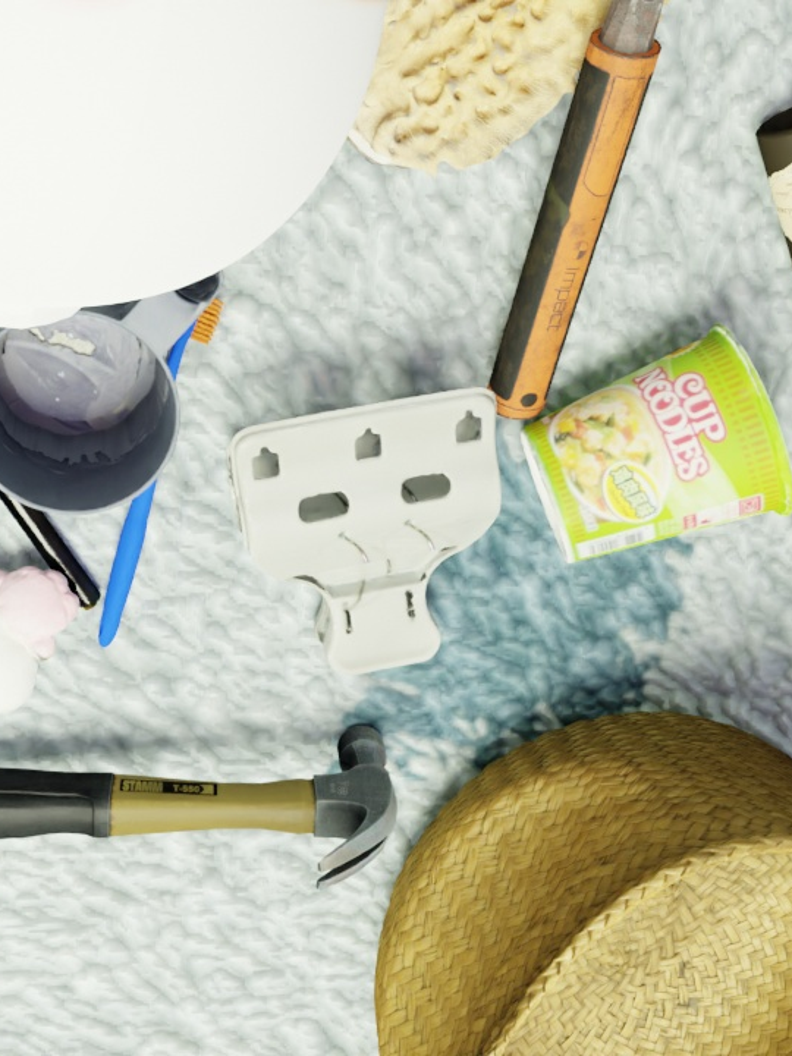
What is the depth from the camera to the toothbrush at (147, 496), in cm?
63.7
